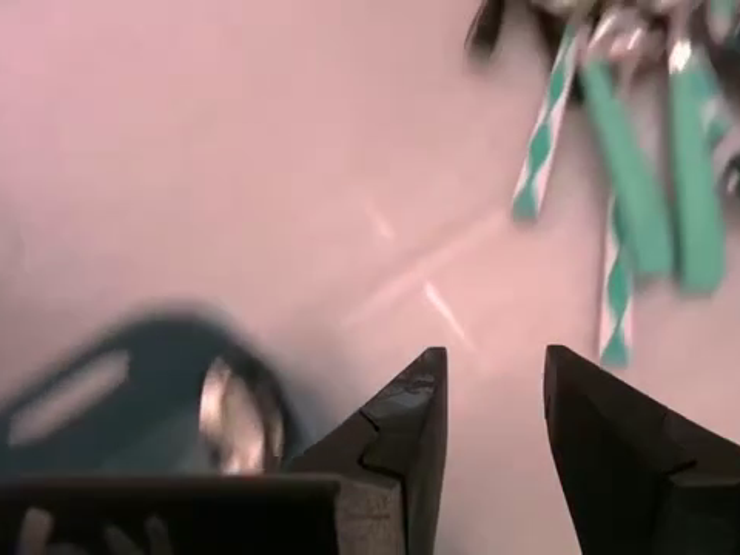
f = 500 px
Input: To look directly at the teal handle seen at column 635, row 187, should a person facing the camera head-on turn left or right?
Output: Left.
Input: Measuring horizontal pixel position from the image's left edge, is the thick teal-green handle seen at column 697, row 201 farther from that edge than the striped teal-and-white handle seen at column 534, row 179?
Output: Yes.
Input: Say the thick teal-green handle seen at column 697, row 201 is blown rightward. Does it drift toward the middle or the edge of the image?
Output: The edge.
Input: To slide the striped teal-and-white handle seen at column 534, row 179 away from the centre of the photo, which side of it should you push on, right or left?
Output: Left.
Input: Which side of the teal handle seen at column 635, row 187 would you tap to send it away from the middle of the picture, right or left?
Output: Left.
